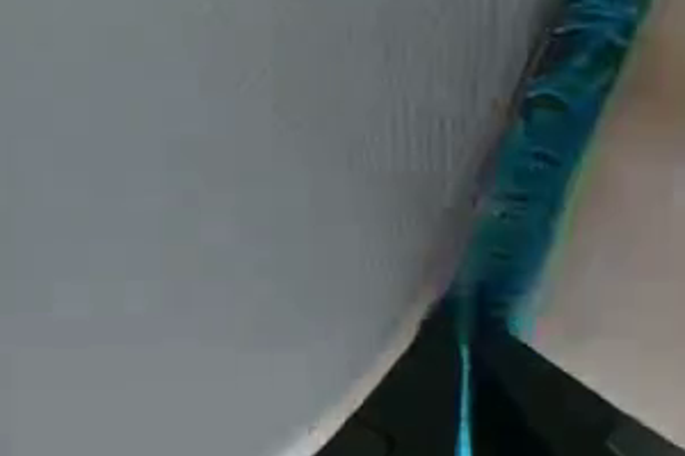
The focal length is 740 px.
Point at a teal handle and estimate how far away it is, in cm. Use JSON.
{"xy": [501, 272], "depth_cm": 10.9}
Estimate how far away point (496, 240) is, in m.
0.107
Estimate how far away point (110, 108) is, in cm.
10.8
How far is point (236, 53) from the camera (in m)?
0.100
